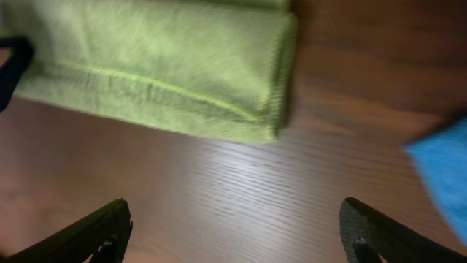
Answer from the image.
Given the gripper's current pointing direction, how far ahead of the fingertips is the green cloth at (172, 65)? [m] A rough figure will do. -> The green cloth at (172, 65): 0.10 meters.
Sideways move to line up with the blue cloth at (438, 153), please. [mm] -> From here, 112 millimeters right.
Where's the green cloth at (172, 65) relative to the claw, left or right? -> It's left for the green cloth at (172, 65).
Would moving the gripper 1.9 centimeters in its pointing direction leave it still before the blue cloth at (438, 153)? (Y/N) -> Y.
